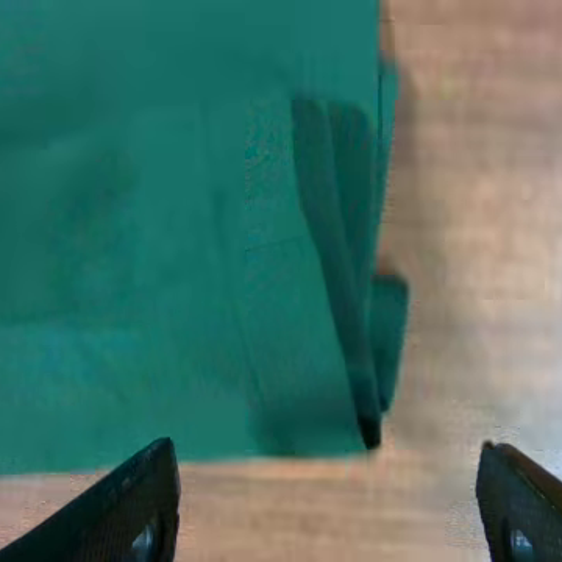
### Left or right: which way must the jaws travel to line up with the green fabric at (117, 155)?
left

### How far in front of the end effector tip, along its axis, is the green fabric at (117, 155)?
roughly 8.1cm

